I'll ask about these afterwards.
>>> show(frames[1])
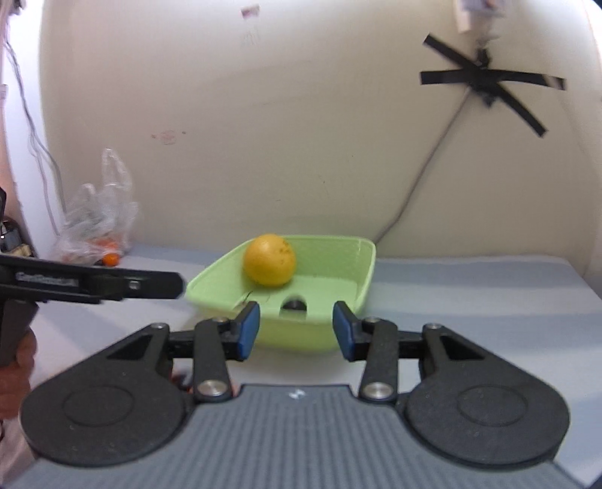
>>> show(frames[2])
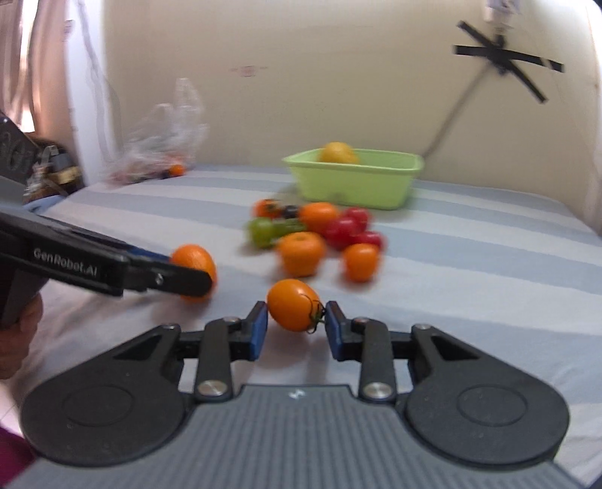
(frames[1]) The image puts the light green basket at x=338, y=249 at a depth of 13.8 inches.
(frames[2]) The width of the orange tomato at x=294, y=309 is 1.2 inches.
